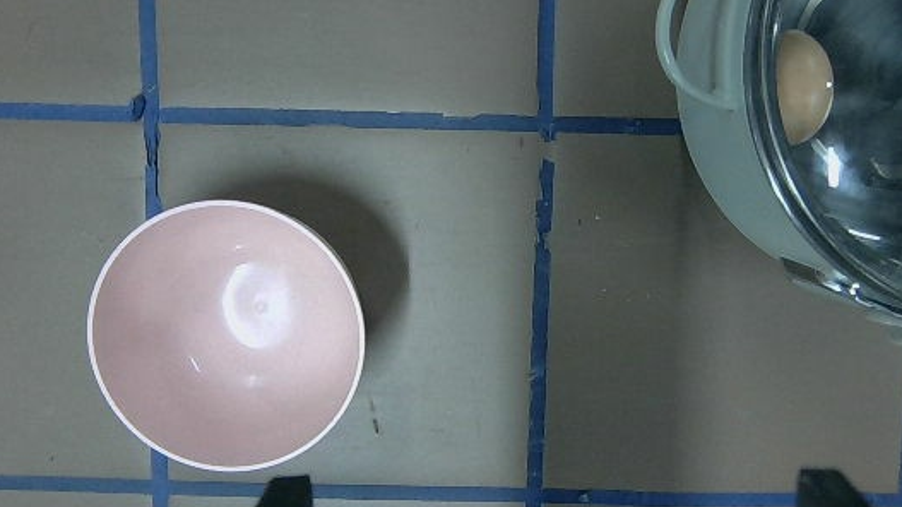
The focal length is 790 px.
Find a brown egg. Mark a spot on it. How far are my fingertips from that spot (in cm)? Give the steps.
Where the fingertips would meet: pixel (548, 493), depth ≈ 16.0 cm
Brown egg: pixel (803, 69), depth ≈ 40.0 cm
Ahead = object depth - fingertip depth = 40.0 - 16.0 = 24.0 cm
Right of the fingertips ≈ 14.7 cm
Down from the fingertips ≈ -12.8 cm
Straight-line distance = √(ahead² + right² + down²) = √(24.0² + 14.7² + (-12.8)²) = 30.9 cm
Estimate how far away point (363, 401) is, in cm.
50.1
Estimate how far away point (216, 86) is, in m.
0.476
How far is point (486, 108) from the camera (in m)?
0.478
